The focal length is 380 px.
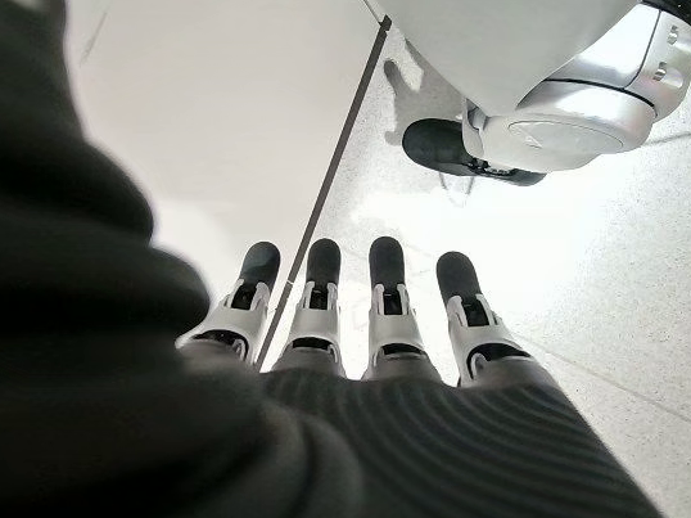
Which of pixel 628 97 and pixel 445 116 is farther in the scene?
pixel 445 116

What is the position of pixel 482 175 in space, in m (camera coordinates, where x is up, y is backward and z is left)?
(0.106, -0.496, -0.172)

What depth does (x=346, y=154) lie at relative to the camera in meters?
0.54

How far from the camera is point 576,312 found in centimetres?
50.5

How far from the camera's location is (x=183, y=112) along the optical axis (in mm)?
242

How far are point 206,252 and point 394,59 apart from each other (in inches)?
14.08

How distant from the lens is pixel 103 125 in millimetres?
198

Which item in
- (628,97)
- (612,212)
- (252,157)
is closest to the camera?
(628,97)

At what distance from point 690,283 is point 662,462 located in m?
0.23

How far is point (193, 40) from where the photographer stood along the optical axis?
226mm

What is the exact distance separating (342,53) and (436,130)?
159 mm

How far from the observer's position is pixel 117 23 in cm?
18.2

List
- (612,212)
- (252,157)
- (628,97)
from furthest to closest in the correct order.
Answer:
(612,212), (252,157), (628,97)

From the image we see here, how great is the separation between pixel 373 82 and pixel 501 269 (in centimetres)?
30.2

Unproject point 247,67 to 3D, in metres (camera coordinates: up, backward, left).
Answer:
(0.141, -0.279, 0.072)

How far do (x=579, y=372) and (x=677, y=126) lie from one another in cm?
31.1

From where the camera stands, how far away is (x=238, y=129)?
299mm

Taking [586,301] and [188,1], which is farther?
[586,301]

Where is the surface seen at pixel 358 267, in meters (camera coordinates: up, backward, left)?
(-0.013, -0.571, -0.020)

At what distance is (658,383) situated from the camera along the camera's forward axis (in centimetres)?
48.8

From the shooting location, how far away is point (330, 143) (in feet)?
1.53

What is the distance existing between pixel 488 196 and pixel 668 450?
391 mm

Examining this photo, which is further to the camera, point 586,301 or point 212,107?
point 586,301
